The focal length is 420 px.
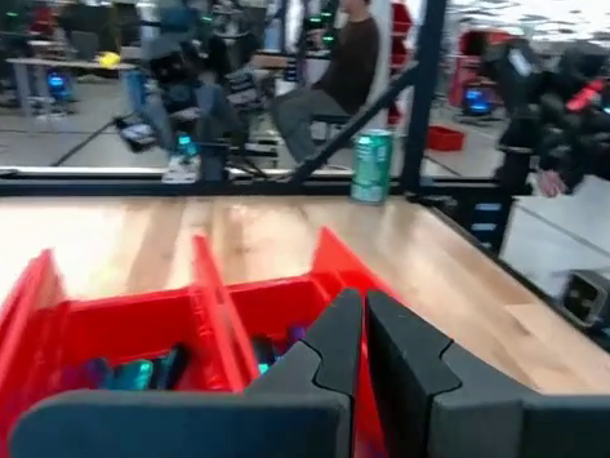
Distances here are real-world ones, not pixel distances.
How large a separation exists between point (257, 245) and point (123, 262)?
0.538ft

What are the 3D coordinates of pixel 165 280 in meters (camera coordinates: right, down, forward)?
(-0.154, 0.057, 0.474)

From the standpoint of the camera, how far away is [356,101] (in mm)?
2848

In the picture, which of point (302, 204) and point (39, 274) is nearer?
point (39, 274)

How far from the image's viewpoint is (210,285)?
269mm

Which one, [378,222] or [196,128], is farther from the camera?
[378,222]

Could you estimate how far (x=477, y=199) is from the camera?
83.6 centimetres

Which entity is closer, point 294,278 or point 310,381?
point 310,381

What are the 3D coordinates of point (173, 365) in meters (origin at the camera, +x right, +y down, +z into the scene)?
(-0.102, 0.106, 0.328)

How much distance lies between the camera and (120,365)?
336 mm

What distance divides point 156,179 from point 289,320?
19.98 inches

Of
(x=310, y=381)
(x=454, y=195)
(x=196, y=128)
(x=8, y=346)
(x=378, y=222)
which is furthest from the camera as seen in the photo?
(x=454, y=195)

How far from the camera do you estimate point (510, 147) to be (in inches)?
32.85

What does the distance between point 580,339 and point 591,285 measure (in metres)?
0.055

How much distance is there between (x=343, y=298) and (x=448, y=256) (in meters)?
0.502

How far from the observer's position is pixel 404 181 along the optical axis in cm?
80.7

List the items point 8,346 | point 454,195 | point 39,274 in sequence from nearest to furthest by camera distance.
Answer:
1. point 8,346
2. point 39,274
3. point 454,195

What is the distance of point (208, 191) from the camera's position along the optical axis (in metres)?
0.748

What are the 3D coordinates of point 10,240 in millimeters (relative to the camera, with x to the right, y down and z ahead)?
(-376, 15, 553)

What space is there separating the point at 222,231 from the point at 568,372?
17.75 inches

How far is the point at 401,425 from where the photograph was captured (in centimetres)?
7.4

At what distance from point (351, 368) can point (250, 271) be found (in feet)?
1.452

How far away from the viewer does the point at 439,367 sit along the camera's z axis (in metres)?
0.064
